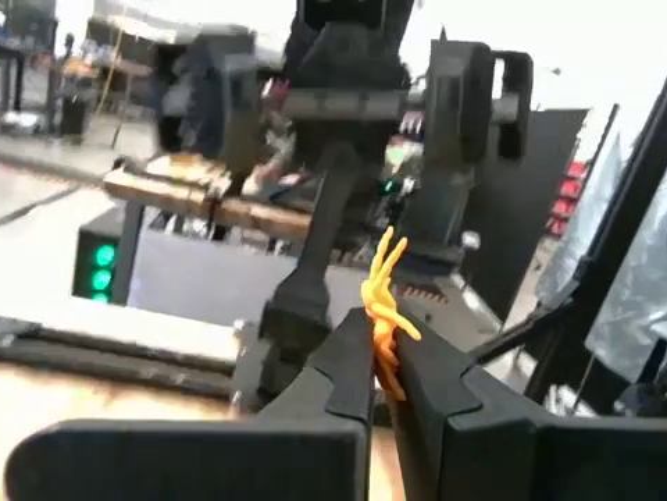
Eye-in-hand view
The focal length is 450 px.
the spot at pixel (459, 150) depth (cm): 20.2
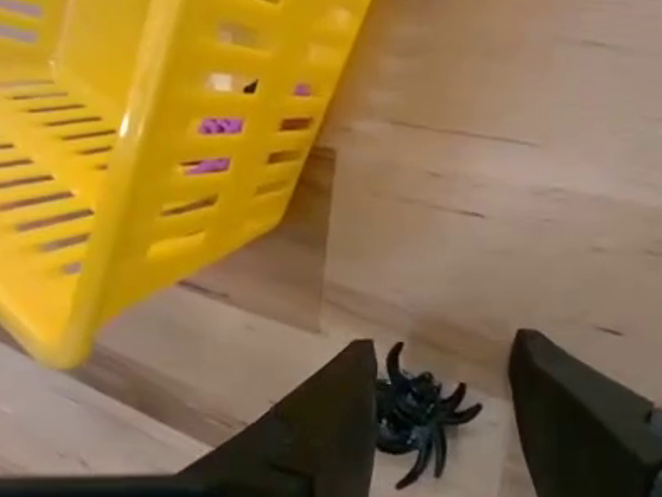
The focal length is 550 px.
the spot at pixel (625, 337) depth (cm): 8.7
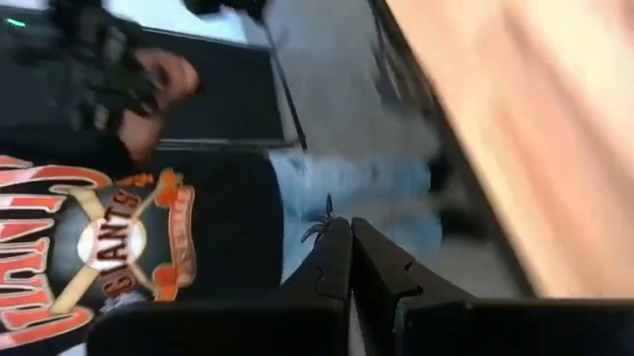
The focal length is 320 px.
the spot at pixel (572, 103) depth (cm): 23.4
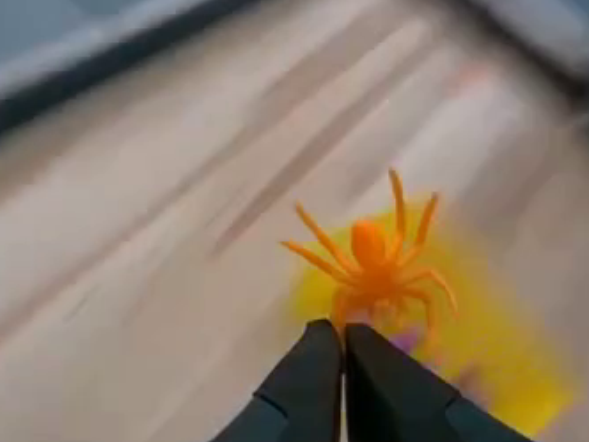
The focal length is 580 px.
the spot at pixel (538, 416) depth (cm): 35.5
